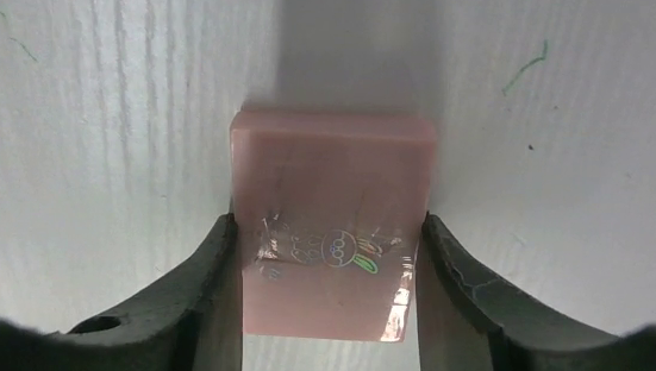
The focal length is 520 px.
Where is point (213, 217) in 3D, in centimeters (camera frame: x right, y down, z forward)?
(-3.4, 0.9, 15.5)

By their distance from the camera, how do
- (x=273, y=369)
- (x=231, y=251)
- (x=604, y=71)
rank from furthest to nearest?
(x=273, y=369) → (x=604, y=71) → (x=231, y=251)

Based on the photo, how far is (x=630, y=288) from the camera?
176 mm

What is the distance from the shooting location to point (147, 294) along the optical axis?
0.089 m

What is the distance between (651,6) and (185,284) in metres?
0.128

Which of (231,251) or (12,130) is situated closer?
(231,251)

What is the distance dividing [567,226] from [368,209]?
0.223 ft

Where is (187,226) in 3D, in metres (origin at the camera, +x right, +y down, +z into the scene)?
(-0.042, 0.012, 0.157)

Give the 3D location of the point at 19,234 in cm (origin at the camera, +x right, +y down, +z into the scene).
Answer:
(-9.3, 1.5, 15.7)

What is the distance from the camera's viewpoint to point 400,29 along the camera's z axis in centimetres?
12.6

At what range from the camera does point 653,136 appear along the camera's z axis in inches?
5.67

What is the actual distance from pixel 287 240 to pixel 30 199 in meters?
0.076

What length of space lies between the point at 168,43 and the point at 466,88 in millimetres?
77

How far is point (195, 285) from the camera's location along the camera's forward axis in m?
0.094

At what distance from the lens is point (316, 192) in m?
0.138

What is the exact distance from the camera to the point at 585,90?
5.35 inches

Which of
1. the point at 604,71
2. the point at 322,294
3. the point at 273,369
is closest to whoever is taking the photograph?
the point at 604,71

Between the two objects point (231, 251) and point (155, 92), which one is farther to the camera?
point (155, 92)

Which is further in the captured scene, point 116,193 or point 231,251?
point 116,193

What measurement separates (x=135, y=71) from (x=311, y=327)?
8.9cm

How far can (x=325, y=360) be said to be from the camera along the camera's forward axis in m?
0.191

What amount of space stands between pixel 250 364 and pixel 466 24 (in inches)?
5.49

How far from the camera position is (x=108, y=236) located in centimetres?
15.8
